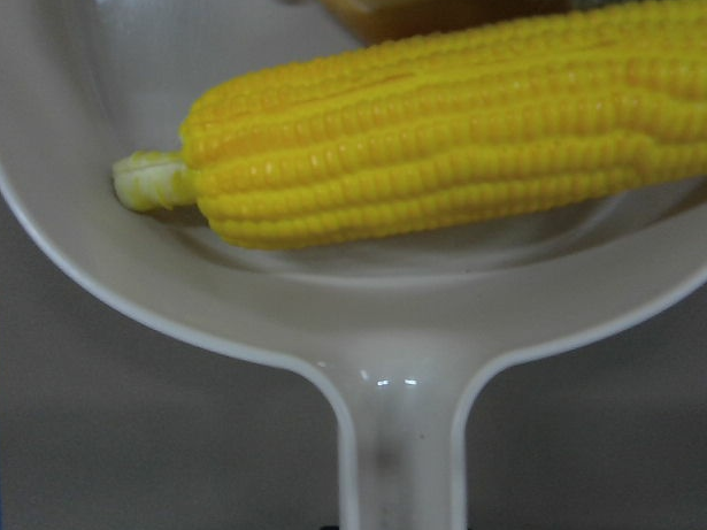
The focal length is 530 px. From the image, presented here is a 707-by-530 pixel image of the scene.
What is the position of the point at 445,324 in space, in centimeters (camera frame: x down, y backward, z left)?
(1.7, -15.3, -2.6)

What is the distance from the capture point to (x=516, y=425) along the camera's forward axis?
0.203 m

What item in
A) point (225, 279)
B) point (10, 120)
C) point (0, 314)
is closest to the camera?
point (10, 120)

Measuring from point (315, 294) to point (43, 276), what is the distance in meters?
0.097

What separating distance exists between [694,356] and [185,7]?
0.223 m

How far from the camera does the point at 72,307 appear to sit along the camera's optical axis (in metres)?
0.189

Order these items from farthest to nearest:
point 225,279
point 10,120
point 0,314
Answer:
point 0,314, point 225,279, point 10,120

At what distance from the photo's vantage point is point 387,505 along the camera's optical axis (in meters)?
0.127

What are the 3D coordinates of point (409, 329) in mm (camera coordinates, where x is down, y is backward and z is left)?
(18, -152, -16)

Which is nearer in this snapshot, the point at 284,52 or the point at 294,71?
the point at 294,71

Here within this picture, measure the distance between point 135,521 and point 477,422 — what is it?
0.442 feet

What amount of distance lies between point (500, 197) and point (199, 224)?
0.321 feet

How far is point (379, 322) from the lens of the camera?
0.158 metres

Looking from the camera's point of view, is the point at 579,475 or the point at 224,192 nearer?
the point at 224,192

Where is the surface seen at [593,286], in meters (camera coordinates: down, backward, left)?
(0.006, -0.146, -0.066)

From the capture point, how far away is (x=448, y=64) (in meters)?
0.134

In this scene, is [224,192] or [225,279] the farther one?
[225,279]

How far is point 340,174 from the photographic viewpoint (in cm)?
13.9

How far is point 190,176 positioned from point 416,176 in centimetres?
6.4

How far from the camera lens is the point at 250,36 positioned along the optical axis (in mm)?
180

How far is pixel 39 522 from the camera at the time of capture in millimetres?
200

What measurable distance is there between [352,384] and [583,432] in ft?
0.382

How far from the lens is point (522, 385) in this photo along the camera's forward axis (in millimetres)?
201
